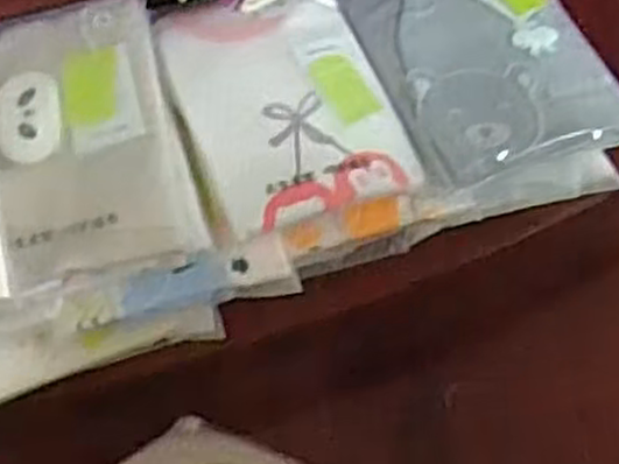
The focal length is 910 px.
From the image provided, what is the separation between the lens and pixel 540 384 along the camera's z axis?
1.04 metres

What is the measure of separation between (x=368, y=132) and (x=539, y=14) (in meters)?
0.21

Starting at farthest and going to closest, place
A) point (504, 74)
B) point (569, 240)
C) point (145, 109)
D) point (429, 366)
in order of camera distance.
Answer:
point (569, 240) → point (429, 366) → point (504, 74) → point (145, 109)

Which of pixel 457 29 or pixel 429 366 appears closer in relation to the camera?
pixel 457 29

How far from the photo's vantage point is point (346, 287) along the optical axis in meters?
0.83

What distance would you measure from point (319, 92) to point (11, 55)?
0.26 m

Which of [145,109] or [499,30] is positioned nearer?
[145,109]

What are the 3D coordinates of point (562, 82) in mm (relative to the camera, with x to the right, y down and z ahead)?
(223, -132, 814)

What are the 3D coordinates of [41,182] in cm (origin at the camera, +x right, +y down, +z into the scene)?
(-21.2, -3.9, 71.2)

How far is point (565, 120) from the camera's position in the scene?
796 mm

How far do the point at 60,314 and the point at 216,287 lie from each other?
12.7cm

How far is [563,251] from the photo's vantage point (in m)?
1.17

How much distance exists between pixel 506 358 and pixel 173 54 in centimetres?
55.2

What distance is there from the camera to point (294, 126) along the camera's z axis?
764 millimetres

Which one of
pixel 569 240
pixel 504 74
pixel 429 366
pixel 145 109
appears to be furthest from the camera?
pixel 569 240

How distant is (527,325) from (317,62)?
48.8cm

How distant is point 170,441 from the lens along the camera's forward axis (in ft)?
2.43

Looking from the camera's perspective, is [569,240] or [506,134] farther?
[569,240]

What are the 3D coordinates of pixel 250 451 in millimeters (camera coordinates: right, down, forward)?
(-47, 175, 729)

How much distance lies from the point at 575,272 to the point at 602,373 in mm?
168

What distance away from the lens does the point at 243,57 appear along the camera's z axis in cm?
78.5

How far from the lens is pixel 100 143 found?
723 millimetres

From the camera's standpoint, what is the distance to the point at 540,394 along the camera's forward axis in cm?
102.6
